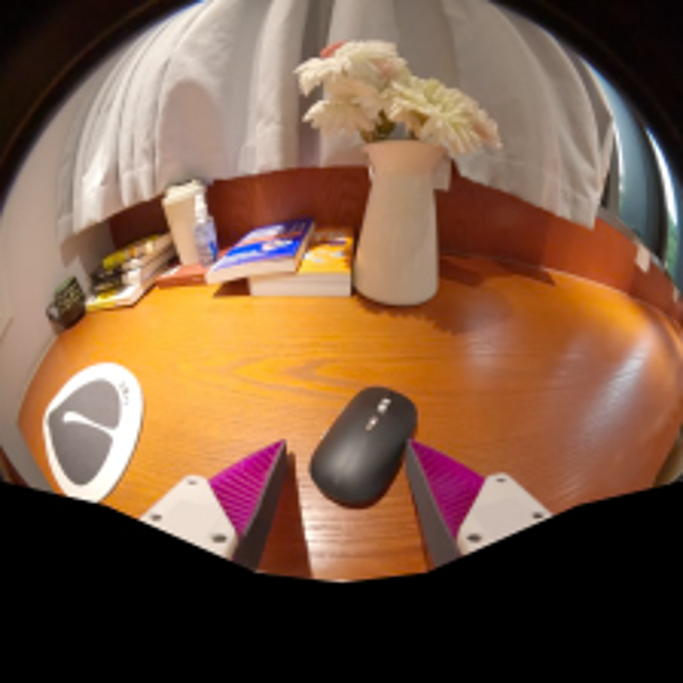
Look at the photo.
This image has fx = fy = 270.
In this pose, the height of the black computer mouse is 3.4 centimeters.
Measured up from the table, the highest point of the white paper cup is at 17.9 centimeters.
